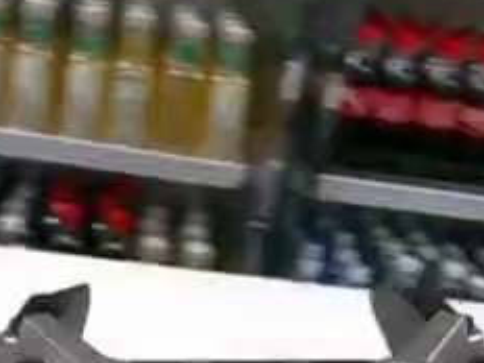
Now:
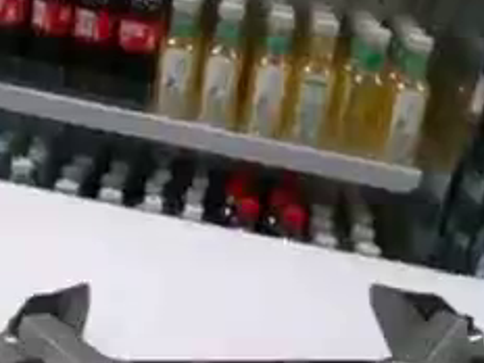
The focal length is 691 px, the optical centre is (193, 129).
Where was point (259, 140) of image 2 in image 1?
[79, 142]
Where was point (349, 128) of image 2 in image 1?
[170, 125]
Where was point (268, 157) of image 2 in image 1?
[86, 160]
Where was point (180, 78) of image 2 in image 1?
out of view
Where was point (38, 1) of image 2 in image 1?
out of view
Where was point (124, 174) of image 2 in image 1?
out of view
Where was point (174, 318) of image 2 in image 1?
out of view
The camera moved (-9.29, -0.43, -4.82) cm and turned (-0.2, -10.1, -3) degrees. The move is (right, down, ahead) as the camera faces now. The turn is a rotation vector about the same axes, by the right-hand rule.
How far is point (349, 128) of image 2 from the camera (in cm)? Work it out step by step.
In image 1: (170, 125)
Lens distortion: small
Corrected for the turn = (170, 125) rotated by (0.2, 10.1, 3) degrees = (293, 125)
Shift in x = 293 - 349 = -56 px
Pixels from centre = 293 - 193 = 100 px
Depth = (focal length * move right - pixels from centre * move ahead) / shift = (691 * (-9.29) - 100 * (-4.82)) / (-56) = (-6419.39 - (-482)) / (-56) = -5937.39 / (-56) = 106.0 cm
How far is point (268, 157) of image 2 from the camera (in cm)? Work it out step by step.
In image 1: (86, 160)
Lens distortion: small
Corrected for the turn = (86, 160) rotated by (0.2, 10.1, 3) degrees = (207, 155)
Shift in x = 207 - 268 = -61 px
Pixels from centre = 207 - 193 = 14 px
Depth = (focal length * move right - pixels from centre * move ahead) / shift = (691 * (-9.29) - 14 * (-4.82)) / (-61) = (-6419.39 - (-67.48)) / (-61) = -6351.91 / (-61) = 104.1 cm
